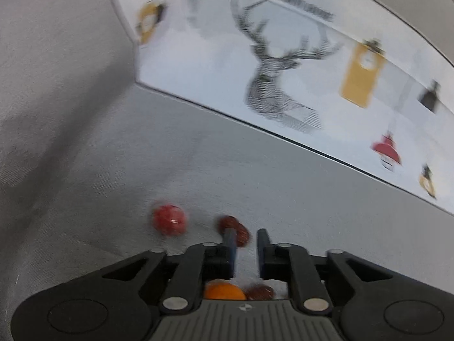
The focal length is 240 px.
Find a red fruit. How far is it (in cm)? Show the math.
Pixel: (169, 218)
Endpoints: (169, 204), (169, 235)
Apparent size = 235 - 204 = 31 px
Real size ≈ 2.6 cm
Depth = focal length × real size / apparent size = 240 × 2.6 / 31 = 20.1 cm
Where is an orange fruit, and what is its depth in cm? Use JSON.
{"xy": [222, 289], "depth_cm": 17.9}
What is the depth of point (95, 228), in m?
0.183
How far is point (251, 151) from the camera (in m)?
0.294
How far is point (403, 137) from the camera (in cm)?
40.2
